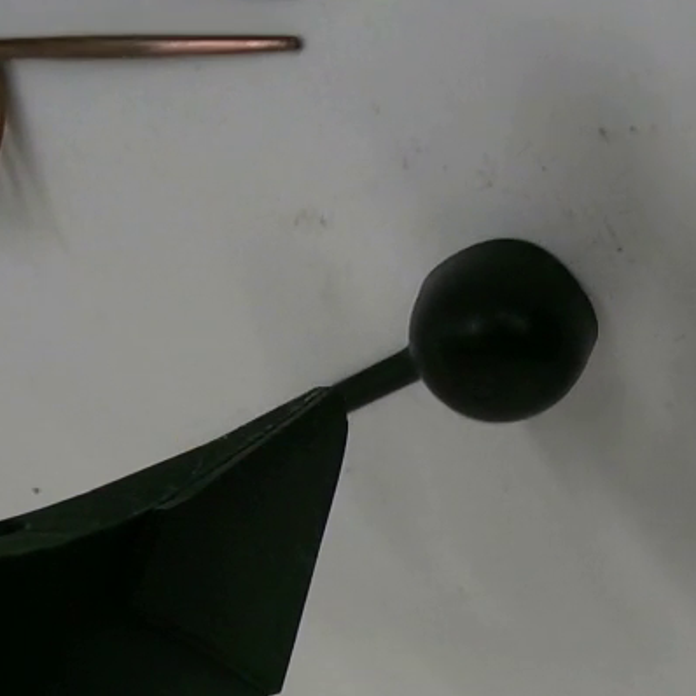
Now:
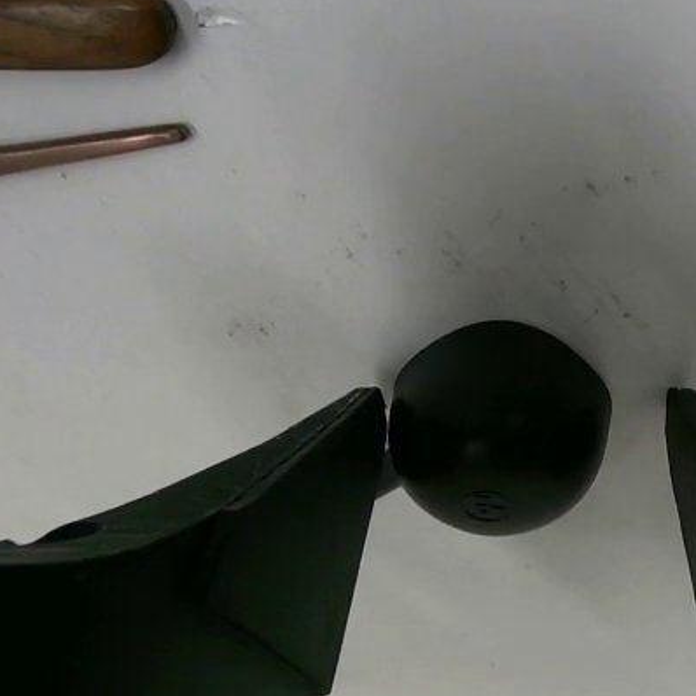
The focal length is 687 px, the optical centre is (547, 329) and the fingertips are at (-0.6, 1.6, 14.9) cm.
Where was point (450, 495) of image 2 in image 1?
[458, 381]
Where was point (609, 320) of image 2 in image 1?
[605, 252]
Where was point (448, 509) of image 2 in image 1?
[457, 394]
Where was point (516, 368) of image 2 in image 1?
[523, 275]
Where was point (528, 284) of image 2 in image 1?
[543, 210]
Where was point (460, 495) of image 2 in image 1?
[466, 380]
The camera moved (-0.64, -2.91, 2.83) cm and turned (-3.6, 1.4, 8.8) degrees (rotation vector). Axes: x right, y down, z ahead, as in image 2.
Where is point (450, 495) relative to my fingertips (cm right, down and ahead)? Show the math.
In image 1: (458, 381)
Lens distortion: small
Without the rotation = (458, 381) rotated by (3.6, -1.4, -8.8) degrees = (447, 352)
Parallax in y = 352 − 495 = -143 px
Pixels from centre = 352 − 329 = 23 px
Depth = (focal length × move down − pixels from centre × move ahead) / parallax = (687 × (-2.91) − 23 × 2.83) / (-143) = (-1999.17 − 65.09) / (-143) = -2064.26 / (-143) = 14.4 cm
Right of the camera = (x − centre x) × depth / focal length = (450 − 547) × 14.4 / 687 = -2.0 cm
Down from the camera = (y − centre y) × depth / focal length = (495 − 329) × 14.4 / 687 = 3.5 cm
Offset = (right, down, depth) − fingertips = (-2.0, 3.5, 14.4) − (-0.6, 1.6, 14.9) = (-1.4, 1.9, -0.5) cm
If I closed now, would that point be between the fingertips? yes
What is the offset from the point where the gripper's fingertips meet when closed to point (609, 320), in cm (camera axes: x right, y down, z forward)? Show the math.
In image 1: (605, 252)
Lens distortion: small
Without the rotation = (605, 252) rotated by (3.6, -1.4, -8.8) degrees = (573, 201)
Parallax in y = 201 − 320 = -119 px
Pixels from centre = 201 − 329 = -128 px
Depth = (focal length × move down − pixels from centre × move ahead) / parallax = (687 × (-2.91) − (-128) × 2.83) / (-119) = (-1999.17 − (-362.24)) / (-119) = -1636.93 / (-119) = 13.8 cm
Right of the camera = (x − centre x) × depth / focal length = (609 − 547) × 13.8 / 687 = 1.2 cm
Down from the camera = (y − centre y) × depth / focal length = (320 − 329) × 13.8 / 687 = -0.2 cm
Offset = (right, down, depth) − fingertips = (1.2, -0.2, 13.8) − (-0.6, 1.6, 14.9) = (1.8, -1.8, -1.1) cm
If I closed now, would that point be between the fingertips? no
